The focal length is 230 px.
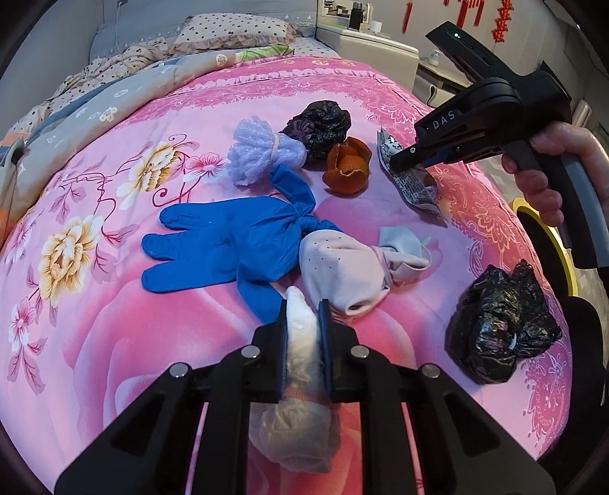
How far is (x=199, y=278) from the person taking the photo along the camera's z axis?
5.69 inches

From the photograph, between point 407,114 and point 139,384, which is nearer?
point 139,384

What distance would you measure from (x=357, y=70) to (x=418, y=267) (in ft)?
1.903

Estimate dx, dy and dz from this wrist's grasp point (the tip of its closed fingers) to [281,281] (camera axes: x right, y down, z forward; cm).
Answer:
(-1.5, -1.3, 1.4)

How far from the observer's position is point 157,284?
138 millimetres

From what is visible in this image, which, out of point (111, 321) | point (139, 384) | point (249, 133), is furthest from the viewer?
point (249, 133)

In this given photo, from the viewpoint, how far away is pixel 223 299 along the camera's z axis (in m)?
0.139

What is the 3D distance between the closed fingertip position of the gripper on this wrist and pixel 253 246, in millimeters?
47

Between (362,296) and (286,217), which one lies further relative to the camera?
(286,217)

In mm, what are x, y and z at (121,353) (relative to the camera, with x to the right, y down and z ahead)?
(-121, 70, 106)

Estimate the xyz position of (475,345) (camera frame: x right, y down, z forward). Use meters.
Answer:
(0.094, 0.055, 0.096)

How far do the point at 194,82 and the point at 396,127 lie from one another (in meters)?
0.484

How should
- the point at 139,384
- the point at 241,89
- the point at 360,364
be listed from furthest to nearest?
1. the point at 241,89
2. the point at 139,384
3. the point at 360,364

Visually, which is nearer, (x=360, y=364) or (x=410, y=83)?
(x=360, y=364)

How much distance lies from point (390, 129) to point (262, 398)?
13.10 inches

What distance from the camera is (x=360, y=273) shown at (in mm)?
119

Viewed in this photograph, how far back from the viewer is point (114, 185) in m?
0.206

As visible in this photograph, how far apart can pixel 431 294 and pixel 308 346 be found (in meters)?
0.102

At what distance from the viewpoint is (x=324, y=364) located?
8.1 cm

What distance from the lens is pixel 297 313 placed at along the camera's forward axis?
0.347 ft

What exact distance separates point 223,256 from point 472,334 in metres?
0.166

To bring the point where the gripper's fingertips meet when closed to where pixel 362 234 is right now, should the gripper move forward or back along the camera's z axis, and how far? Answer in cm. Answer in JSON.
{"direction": "forward", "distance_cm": 4.7}

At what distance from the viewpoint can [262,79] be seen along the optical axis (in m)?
0.408

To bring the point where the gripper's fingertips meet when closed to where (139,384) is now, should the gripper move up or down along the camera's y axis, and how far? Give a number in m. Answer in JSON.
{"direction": "down", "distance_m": 0.049}

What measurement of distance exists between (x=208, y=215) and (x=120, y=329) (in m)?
0.116

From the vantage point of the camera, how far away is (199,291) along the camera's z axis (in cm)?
14.1

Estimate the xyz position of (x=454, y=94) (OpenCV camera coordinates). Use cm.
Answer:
(130.0, -133.5, 140.8)
